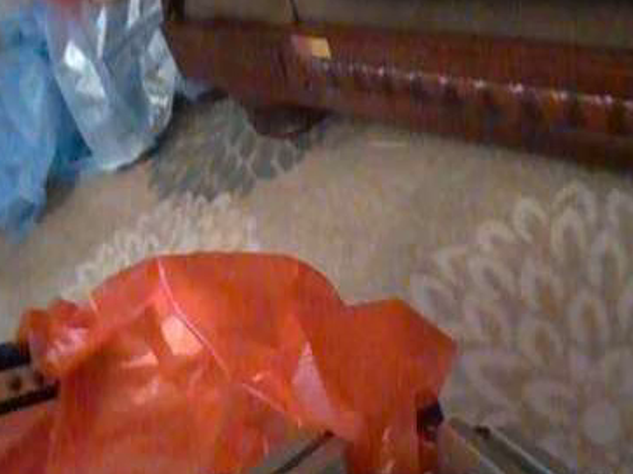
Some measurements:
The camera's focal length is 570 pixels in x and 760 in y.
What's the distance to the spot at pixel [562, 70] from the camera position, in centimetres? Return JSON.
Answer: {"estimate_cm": 49.2}
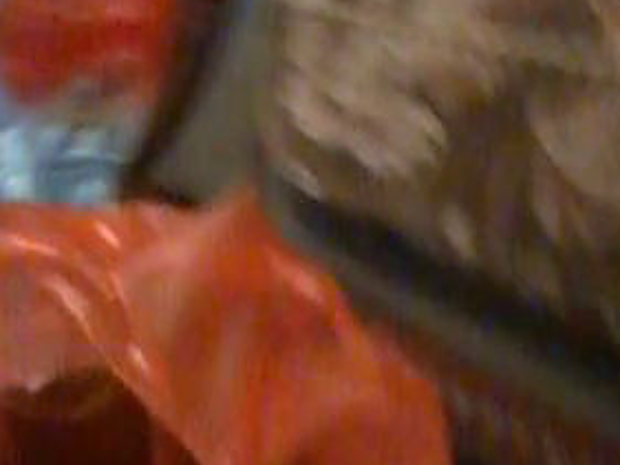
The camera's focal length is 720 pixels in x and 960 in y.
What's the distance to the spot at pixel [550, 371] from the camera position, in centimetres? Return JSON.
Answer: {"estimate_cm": 74.7}
